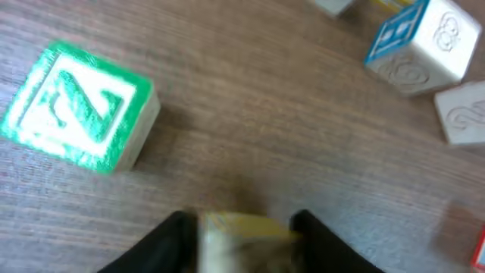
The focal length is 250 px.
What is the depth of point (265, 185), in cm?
11.1
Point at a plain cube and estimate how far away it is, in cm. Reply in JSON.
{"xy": [463, 114], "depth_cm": 12.2}
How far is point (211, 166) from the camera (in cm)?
10.6
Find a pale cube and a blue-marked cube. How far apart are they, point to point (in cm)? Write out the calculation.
Pale cube: at (242, 236), depth ≈ 7.7 cm
Blue-marked cube: at (420, 42), depth ≈ 10.4 cm
Offset across the image ≈ 10.5 cm
Depth offset = 10.4 - 7.7 = 2.7 cm
Total distance = sqrt(offset across the image^2 + depth offset^2) = sqrt(10.5^2 + 2.7^2) = 10.8 cm
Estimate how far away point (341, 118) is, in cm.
12.5
